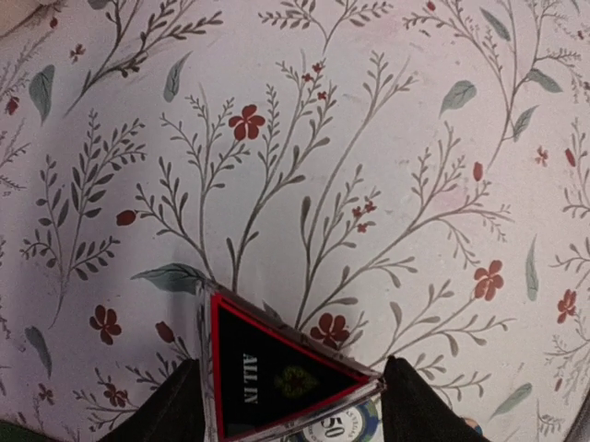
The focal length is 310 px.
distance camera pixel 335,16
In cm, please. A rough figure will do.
12 centimeters.
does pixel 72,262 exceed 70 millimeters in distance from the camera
Yes.
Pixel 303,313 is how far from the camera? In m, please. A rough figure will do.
0.12 meters.
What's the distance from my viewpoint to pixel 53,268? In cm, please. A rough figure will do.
11 centimeters.
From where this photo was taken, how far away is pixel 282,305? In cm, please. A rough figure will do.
12 centimeters.
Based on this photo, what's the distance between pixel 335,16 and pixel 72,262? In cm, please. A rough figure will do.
16 centimeters.
